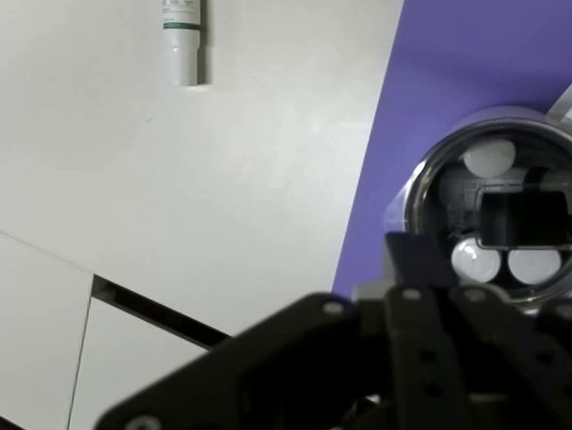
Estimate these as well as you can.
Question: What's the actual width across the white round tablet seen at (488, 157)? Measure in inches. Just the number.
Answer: 0.8

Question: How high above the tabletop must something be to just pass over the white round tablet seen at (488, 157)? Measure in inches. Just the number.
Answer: 3.6

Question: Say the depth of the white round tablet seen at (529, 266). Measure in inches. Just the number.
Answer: 9.6

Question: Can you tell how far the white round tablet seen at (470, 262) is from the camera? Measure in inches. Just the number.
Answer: 9.8

